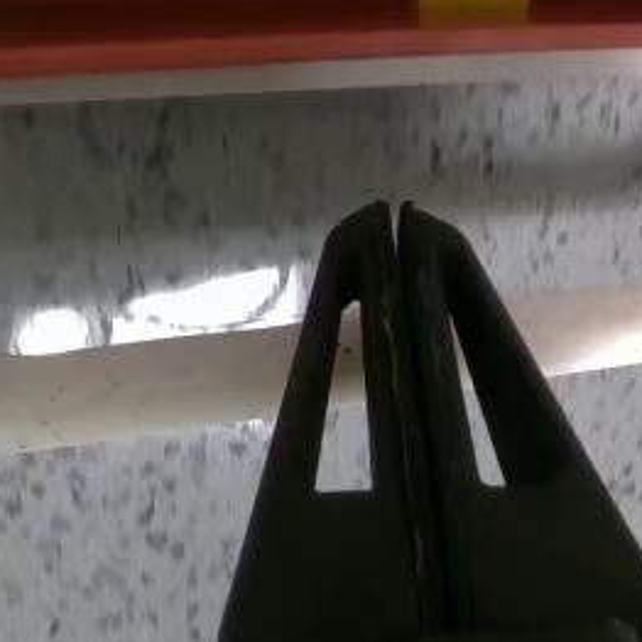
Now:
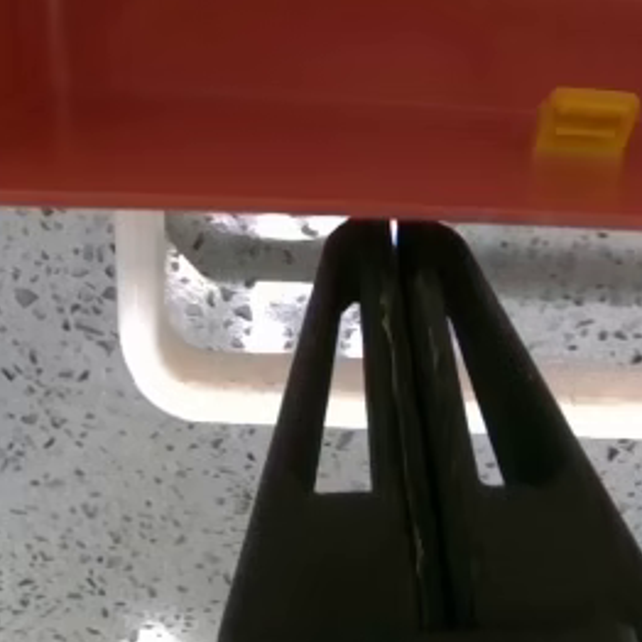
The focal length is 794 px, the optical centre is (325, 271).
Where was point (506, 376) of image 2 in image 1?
on the gripper
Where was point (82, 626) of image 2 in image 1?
out of view
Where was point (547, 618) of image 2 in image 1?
on the gripper
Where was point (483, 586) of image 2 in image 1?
on the gripper
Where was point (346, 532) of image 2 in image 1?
on the gripper
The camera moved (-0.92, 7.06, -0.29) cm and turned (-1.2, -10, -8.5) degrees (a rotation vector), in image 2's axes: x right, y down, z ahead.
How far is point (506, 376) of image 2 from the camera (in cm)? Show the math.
In image 1: it moves with the camera, so can't triangulate
Depth ≈ 9.4 cm
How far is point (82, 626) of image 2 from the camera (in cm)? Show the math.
In image 1: out of view, so can't triangulate
Depth ≈ 21.7 cm
